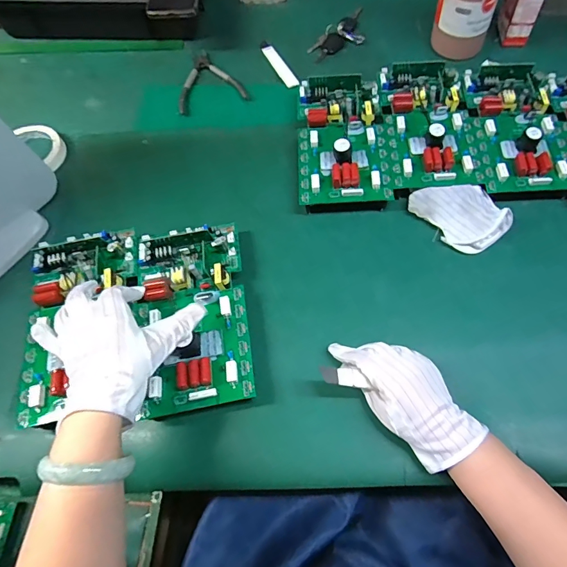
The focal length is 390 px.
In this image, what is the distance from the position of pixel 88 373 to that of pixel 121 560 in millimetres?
158

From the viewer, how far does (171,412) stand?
16.98 inches

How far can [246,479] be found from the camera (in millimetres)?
425

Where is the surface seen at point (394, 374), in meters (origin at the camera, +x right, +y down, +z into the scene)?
(0.113, 0.092, 0.375)

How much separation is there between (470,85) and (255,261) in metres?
0.416

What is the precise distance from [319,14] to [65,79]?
0.460 m

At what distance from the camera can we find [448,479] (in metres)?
0.371

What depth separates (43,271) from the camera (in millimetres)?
523

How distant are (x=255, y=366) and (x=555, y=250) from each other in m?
0.412

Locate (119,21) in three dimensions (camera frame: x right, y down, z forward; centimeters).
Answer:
(-27.9, -45.7, 74.6)

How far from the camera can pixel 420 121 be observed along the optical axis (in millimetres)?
537

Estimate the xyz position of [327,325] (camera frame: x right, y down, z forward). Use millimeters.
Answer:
(58, 53, 479)

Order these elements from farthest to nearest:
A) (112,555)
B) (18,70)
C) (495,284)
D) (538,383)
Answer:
1. (18,70)
2. (495,284)
3. (538,383)
4. (112,555)

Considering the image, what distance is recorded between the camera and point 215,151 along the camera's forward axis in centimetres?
57.6

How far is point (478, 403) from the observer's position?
407 mm

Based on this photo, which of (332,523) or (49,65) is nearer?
(332,523)

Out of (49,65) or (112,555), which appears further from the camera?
(49,65)

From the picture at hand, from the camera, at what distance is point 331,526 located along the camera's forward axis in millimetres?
430

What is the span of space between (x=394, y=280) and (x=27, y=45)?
871mm

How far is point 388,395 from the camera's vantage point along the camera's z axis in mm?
368

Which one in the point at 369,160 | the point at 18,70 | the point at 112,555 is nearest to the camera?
the point at 112,555

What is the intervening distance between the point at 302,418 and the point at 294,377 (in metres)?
0.046

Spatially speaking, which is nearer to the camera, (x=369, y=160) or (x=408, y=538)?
(x=408, y=538)
